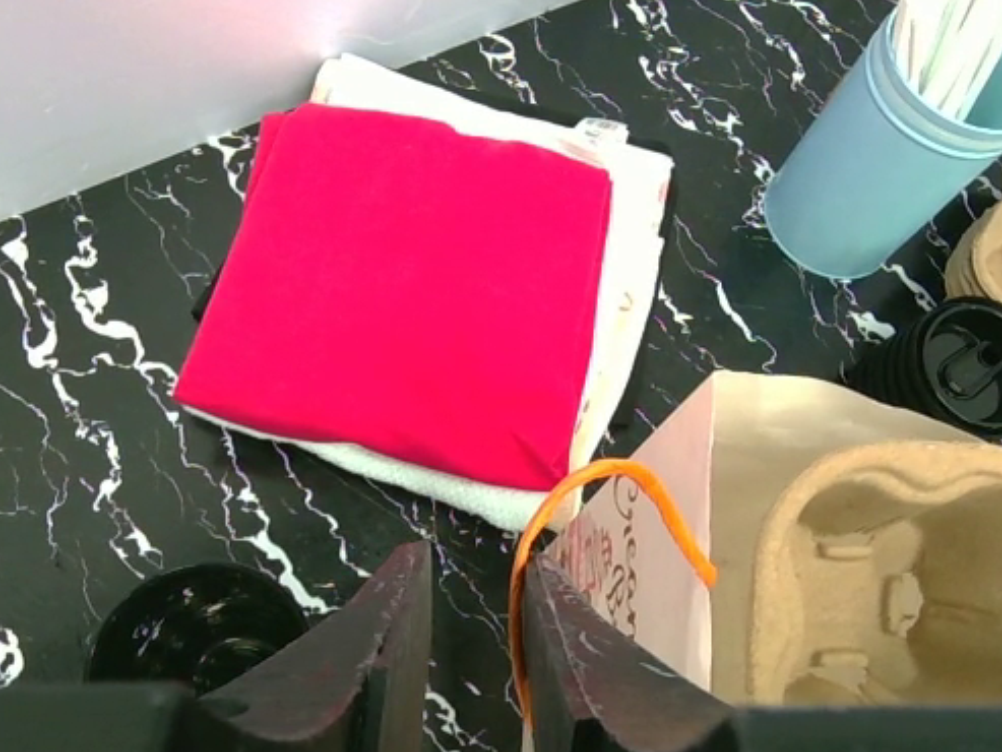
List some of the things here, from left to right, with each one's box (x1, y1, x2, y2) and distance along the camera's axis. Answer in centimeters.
black plastic bowl: [85, 563, 307, 695], 37.5 cm
red cloth: [175, 104, 610, 490], 46.8 cm
white cloth: [209, 55, 673, 530], 52.0 cm

